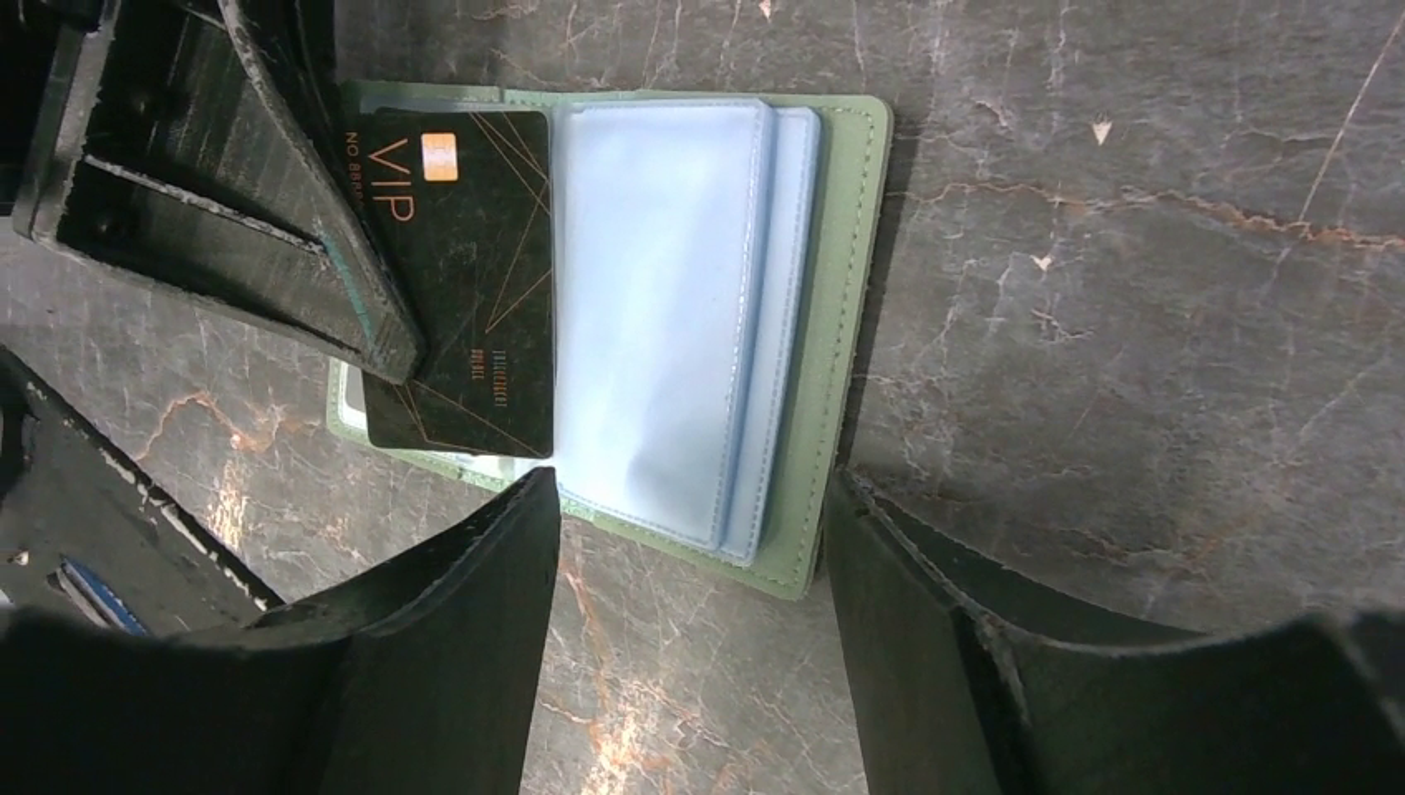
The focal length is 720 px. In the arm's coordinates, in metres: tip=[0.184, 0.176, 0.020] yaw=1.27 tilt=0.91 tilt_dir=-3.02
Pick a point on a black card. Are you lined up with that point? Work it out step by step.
Black card: pixel (451, 183)
Going straight down, the gripper lands at: (712, 472)
Error right in the image ≈ -0.066 m
Error up in the image ≈ 0.067 m
Image right, in the arm's axes = (cos(yaw), sin(yaw)) = (cos(1.27), sin(1.27)) = (0.296, 0.955)
Image up, in the arm's axes = (-sin(yaw), cos(yaw)) = (-0.955, 0.296)
Move = error right × image right + error up × image up = -0.066 × (0.296, 0.955) + 0.067 × (-0.955, 0.296) = (-0.084, -0.043) m
Target = tip + move = (0.184, 0.176) + (-0.084, -0.043) = (0.100, 0.133) m
Distance to move = √((-0.084)² + (-0.043)²) = 0.094 m
Lined up (within 0.02 m)? 0.094 ≥ 0.02, so no
